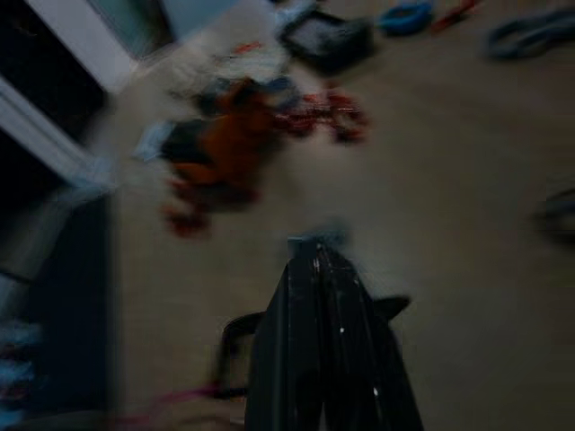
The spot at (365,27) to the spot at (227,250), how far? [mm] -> It comes to 381 mm.
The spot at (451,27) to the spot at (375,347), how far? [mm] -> It comes to 544 mm.
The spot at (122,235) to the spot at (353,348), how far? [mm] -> It comes to 513 mm.
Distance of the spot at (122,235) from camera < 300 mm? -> no
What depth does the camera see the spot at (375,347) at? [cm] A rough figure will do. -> Approximately 7 cm.
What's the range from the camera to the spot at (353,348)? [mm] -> I'd estimate 66 mm.
